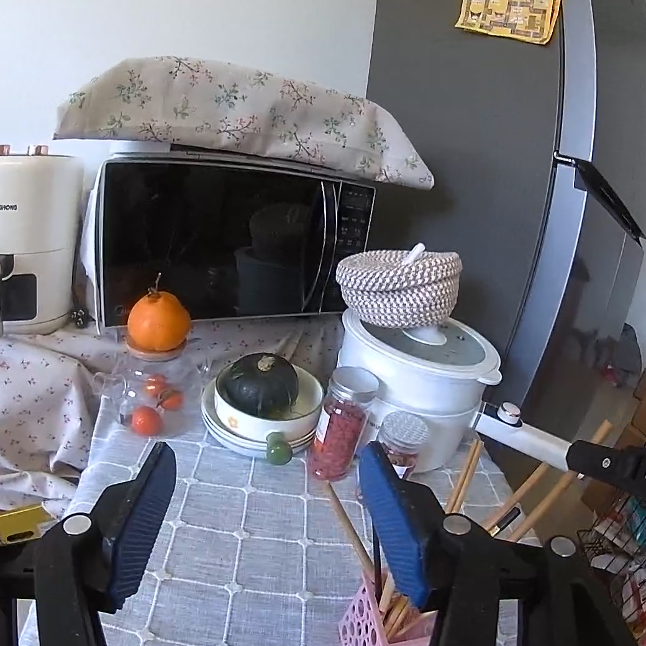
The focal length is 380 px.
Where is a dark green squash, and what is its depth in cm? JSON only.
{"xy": [258, 385], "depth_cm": 50.1}
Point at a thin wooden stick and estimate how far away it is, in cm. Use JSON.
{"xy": [565, 483], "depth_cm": 18.1}
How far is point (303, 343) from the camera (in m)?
0.740
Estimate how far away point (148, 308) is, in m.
0.451
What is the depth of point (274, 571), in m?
0.355
